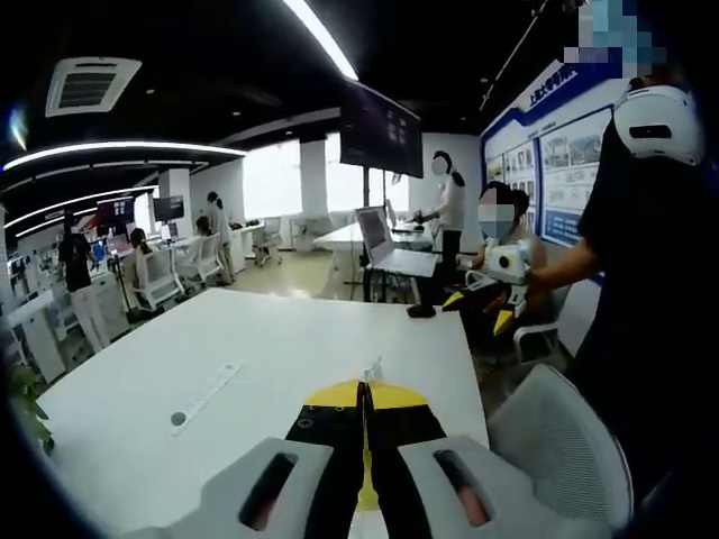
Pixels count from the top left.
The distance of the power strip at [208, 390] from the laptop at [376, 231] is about 90 cm.
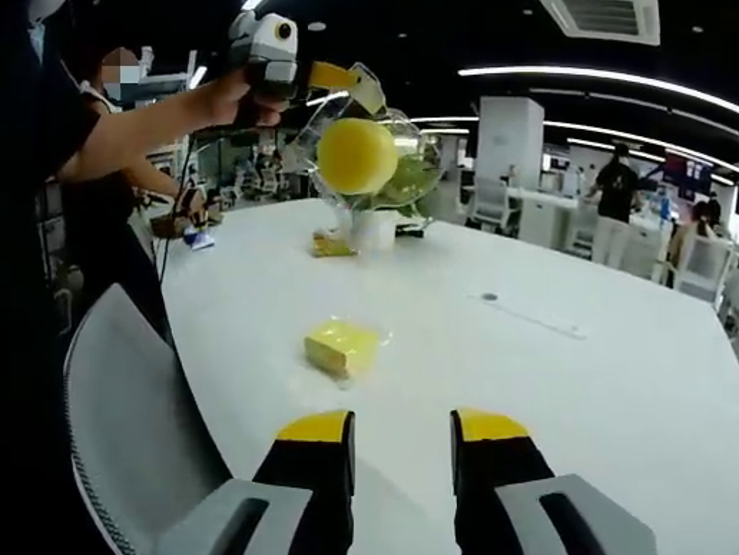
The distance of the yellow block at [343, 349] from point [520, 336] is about 32 cm.
